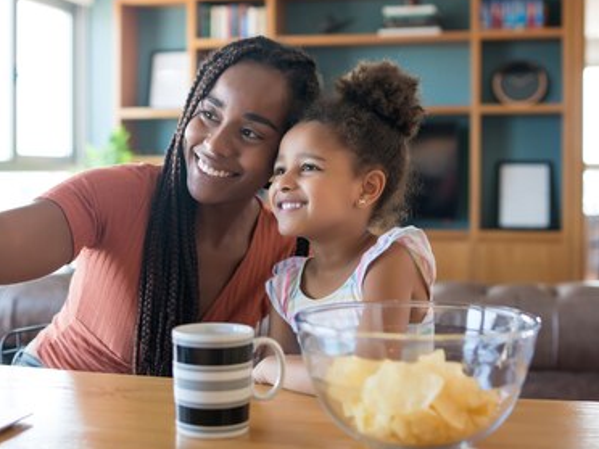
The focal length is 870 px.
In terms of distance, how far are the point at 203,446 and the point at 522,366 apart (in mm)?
318

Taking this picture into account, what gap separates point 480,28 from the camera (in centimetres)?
560

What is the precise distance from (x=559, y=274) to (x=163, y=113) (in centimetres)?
281

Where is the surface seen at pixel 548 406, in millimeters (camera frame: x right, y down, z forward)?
(292, 213, 1051)

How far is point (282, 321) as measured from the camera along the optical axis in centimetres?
152

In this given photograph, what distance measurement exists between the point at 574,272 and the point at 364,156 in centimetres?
429

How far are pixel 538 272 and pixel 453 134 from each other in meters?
1.06

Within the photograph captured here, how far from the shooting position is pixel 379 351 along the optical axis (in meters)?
0.81

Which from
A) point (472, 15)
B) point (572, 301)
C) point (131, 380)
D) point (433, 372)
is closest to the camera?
point (433, 372)

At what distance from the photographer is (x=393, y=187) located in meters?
1.64

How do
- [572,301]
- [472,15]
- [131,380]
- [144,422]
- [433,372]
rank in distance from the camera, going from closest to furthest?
[433,372] → [144,422] → [131,380] → [572,301] → [472,15]

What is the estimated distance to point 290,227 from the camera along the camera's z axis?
58.9 inches

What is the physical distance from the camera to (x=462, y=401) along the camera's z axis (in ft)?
2.64

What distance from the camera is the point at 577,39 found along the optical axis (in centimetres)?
544

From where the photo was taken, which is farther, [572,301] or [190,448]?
[572,301]

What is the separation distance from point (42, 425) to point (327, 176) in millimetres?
713

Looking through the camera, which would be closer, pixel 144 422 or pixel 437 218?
pixel 144 422

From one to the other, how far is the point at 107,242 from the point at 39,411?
553 mm

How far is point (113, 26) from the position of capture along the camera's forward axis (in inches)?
250

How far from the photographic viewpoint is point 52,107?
6.01 meters

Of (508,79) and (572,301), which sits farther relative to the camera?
(508,79)

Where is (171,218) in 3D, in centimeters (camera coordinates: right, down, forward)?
(-23, -1, 155)

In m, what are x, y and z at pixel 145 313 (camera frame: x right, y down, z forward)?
(-0.26, 0.15, 1.48)
